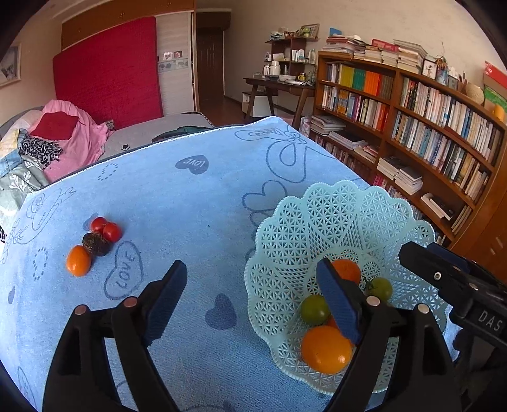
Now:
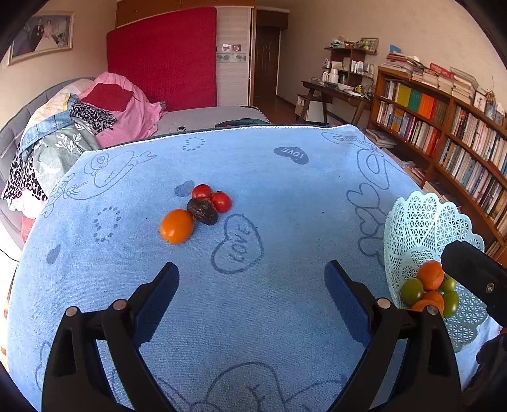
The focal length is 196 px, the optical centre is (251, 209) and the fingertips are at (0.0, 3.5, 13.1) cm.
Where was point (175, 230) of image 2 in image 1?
[76, 264]
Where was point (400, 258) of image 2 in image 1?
[304, 267]
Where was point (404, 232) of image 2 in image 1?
[307, 235]
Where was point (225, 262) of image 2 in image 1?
[113, 290]
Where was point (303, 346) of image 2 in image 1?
[176, 369]
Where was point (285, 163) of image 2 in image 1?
[183, 176]
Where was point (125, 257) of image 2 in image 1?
[51, 291]
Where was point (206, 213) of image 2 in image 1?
[92, 247]
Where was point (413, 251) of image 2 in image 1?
[327, 254]
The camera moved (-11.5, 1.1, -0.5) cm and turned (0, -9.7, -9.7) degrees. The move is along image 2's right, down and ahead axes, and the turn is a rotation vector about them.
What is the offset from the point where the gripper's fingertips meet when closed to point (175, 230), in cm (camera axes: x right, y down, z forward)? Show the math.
Match in image 1: (76, 264)
Lens distortion: too large to triangulate
Estimated depth ≈ 19.7 cm
Right of the camera ≈ -8.1 cm
Down from the camera ≈ 2.3 cm
From the fingertips = (right, down, depth) - fingertips = (-8.1, 2.3, 19.7) - (0.0, 3.5, 13.1) = (-8.1, -1.2, 6.6) cm
Is that point where the fingertips would close? no
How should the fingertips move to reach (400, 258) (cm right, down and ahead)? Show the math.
Match in image 1: (304, 267)
Lens distortion: too large to triangulate
Estimated depth ≈ 19.4 cm
Right of the camera ≈ 19.4 cm
Down from the camera ≈ 6.3 cm
From the fingertips = (right, down, depth) - fingertips = (19.4, 6.3, 19.4) - (0.0, 3.5, 13.1) = (19.4, 2.8, 6.3) cm
Is that point where the fingertips would close? no
